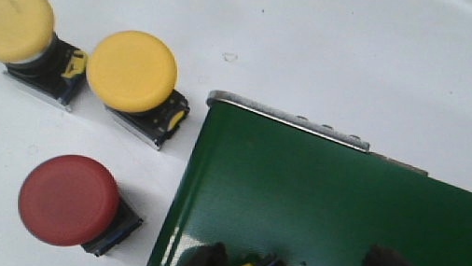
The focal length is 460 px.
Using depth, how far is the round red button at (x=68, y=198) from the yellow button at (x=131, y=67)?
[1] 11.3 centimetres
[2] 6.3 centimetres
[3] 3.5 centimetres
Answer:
2
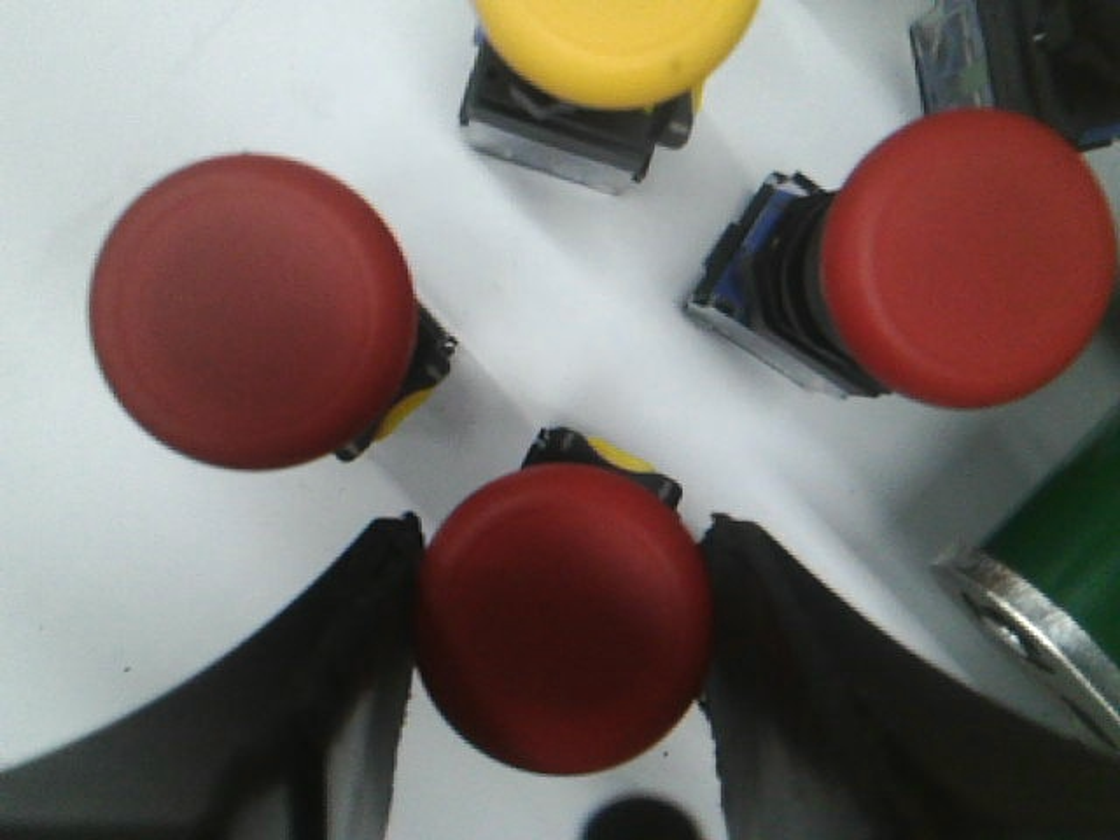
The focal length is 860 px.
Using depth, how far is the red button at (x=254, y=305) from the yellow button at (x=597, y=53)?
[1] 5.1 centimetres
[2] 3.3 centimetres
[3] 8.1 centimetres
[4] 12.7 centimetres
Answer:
1
